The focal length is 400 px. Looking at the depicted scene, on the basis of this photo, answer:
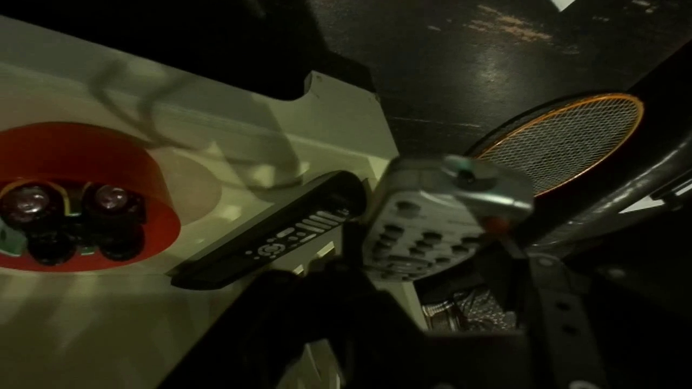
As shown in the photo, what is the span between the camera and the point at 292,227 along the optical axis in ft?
1.151

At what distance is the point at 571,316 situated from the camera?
0.092 meters

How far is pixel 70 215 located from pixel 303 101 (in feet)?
0.599

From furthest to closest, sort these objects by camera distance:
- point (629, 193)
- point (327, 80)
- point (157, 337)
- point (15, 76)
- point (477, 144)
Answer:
point (629, 193)
point (477, 144)
point (157, 337)
point (327, 80)
point (15, 76)

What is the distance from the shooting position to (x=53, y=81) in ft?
0.678

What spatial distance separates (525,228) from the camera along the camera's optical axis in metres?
1.058

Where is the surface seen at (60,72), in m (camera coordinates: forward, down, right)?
(0.211, -0.066, -0.153)

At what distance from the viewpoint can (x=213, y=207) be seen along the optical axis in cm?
34.1

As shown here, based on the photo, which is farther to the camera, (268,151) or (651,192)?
(651,192)

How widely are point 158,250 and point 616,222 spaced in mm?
1162

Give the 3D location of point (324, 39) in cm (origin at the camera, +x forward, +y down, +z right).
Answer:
(33.5, -13.4, -2.1)

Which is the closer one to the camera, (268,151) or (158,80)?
(158,80)

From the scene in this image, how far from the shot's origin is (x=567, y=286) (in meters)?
0.112

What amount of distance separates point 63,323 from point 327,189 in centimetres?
27.8

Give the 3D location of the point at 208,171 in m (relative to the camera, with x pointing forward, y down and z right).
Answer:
(0.297, -0.019, -0.105)

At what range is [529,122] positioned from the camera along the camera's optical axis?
51.8 cm

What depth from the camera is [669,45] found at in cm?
45.2

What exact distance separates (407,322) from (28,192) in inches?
8.80

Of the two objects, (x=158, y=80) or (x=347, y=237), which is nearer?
(x=347, y=237)

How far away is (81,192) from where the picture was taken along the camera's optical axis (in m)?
0.226

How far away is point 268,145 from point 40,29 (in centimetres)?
14.3

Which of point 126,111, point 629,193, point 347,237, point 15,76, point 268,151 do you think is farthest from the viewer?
point 629,193
